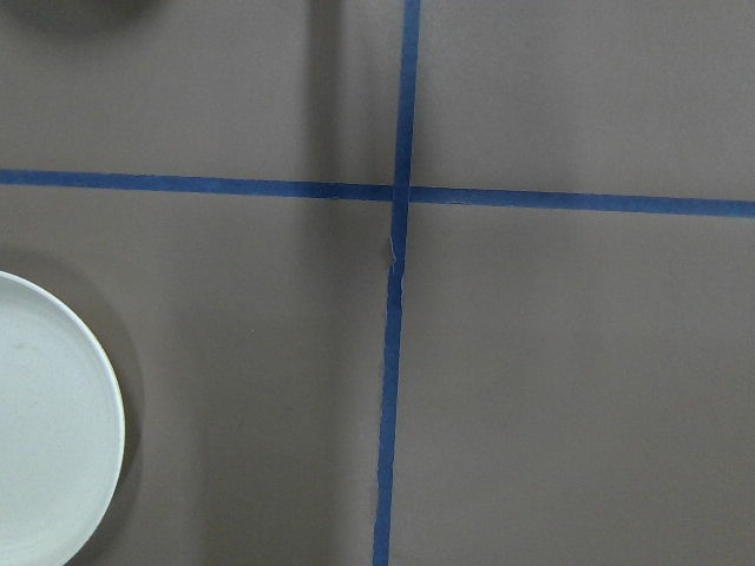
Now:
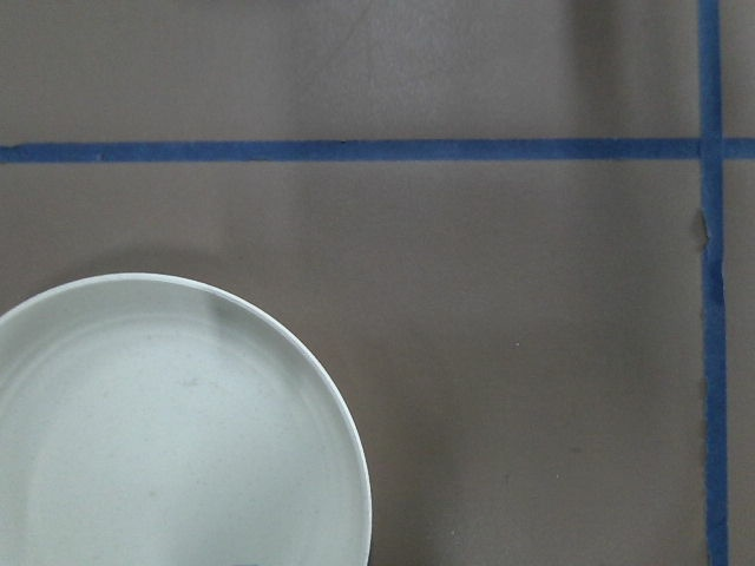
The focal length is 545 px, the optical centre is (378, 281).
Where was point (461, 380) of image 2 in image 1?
[212, 354]
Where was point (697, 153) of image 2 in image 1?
[390, 197]
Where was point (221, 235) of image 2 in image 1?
[46, 239]
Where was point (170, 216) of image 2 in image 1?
[11, 223]
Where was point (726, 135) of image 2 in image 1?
[412, 183]
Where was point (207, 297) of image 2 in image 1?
[25, 284]
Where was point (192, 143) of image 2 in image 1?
[30, 171]
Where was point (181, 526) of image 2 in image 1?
[6, 448]
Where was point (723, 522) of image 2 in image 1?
[393, 468]
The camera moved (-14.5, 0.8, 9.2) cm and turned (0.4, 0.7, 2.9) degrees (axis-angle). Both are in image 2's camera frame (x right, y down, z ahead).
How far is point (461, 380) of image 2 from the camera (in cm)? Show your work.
In image 1: (212, 354)
Lens distortion: small
Without the rotation = (212, 354) rotated by (-0.4, -0.7, -2.9) degrees = (209, 367)
Shift in x = 209 - 461 = -252 px
Pixels from centre = 209 - 378 = -169 px
Depth = (focal length * move right - pixels from centre * move ahead) / shift = (545 * (-14.5) - (-169) * 9.2) / (-252) = (-7902.5 - (-1554.8)) / (-252) = -6347.7 / (-252) = 25.2 cm
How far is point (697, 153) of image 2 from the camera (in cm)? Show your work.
In image 1: (390, 197)
Lens distortion: small
Without the rotation = (390, 197) rotated by (-0.4, -0.7, -2.9) degrees = (379, 201)
Shift in x = 379 - 697 = -318 px
Pixels from centre = 379 - 378 = 1 px
Depth = (focal length * move right - pixels from centre * move ahead) / shift = (545 * (-14.5) - 1 * 9.2) / (-318) = (-7902.5 - 9.2) / (-318) = -7911.7 / (-318) = 24.9 cm
